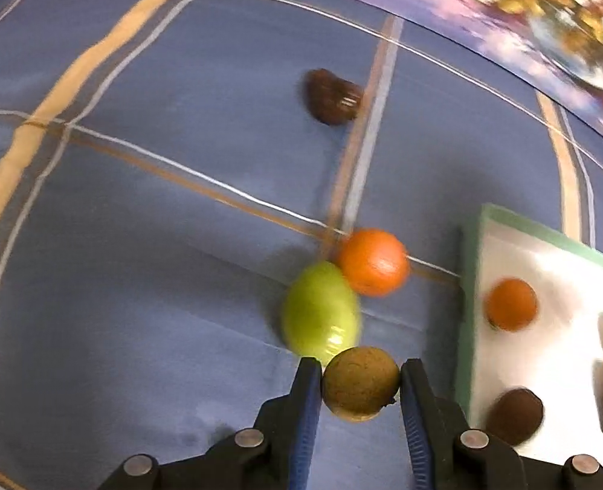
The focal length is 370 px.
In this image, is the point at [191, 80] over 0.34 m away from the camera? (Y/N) N
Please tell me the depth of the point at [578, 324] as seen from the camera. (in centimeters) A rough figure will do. I'd say 23 cm.
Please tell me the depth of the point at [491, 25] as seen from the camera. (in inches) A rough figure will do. It's about 12 in away.
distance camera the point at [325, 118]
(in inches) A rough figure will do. 9 in or so.
